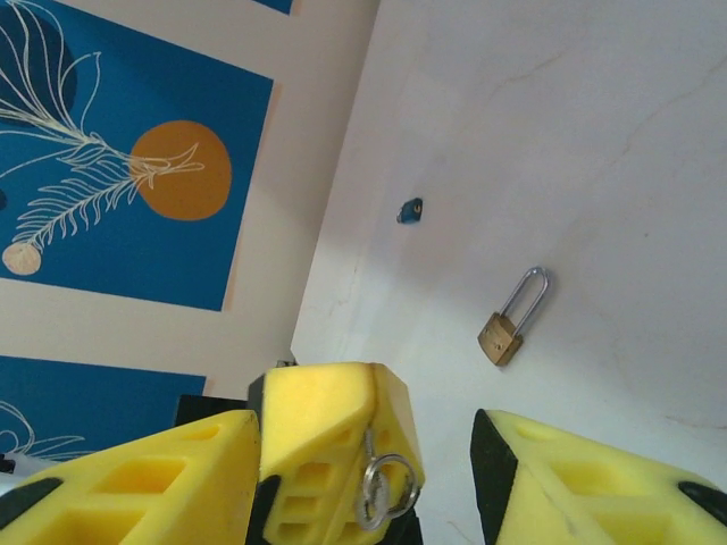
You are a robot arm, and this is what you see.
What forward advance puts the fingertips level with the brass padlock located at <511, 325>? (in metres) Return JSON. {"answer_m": 0.196}
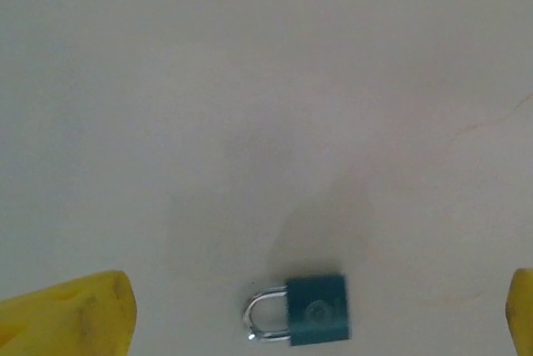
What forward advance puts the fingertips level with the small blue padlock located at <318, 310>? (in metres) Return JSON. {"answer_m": 0.054}
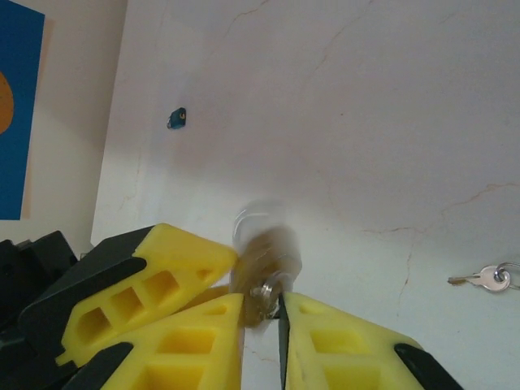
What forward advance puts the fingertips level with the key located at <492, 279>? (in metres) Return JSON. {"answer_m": 0.067}
